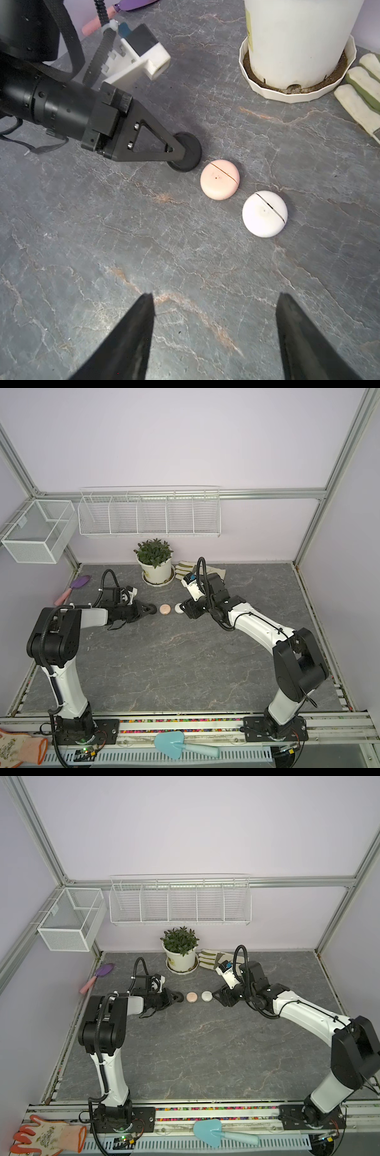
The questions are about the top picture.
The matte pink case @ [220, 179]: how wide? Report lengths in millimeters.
~49mm.
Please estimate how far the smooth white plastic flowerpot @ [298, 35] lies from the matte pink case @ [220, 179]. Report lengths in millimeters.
~177mm.
